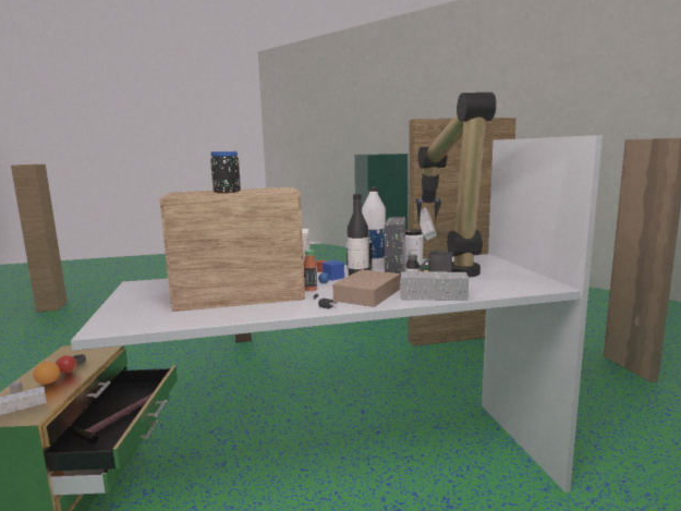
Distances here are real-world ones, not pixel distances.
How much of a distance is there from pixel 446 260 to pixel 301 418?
3.525ft

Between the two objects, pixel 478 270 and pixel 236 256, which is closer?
pixel 236 256

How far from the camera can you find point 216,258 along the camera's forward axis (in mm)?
1402

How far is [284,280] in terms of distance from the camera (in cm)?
145.9

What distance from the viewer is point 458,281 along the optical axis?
1425 millimetres

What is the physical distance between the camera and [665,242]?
224.7 cm

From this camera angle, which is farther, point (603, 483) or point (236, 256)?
point (603, 483)

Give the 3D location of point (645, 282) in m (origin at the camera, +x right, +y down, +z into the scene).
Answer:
(1.527, 0.136, 2.374)

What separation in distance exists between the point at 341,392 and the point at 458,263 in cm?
102.2

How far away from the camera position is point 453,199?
9.049 feet

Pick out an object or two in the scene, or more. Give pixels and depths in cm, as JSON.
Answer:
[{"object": "cube", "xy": [333, 269], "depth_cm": 169.1}, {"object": "bottle", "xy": [309, 271], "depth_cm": 155.9}, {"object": "jar", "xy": [226, 172], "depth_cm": 144.2}]

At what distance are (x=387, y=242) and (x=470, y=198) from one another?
324mm

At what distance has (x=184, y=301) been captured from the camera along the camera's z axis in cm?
140.9

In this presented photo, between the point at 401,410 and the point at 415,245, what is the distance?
865 mm

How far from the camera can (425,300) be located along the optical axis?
4.760 feet

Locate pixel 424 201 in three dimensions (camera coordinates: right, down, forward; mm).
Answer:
(370, -240, 2097)

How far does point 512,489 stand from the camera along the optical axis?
5.485 feet

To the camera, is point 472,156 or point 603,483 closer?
point 472,156
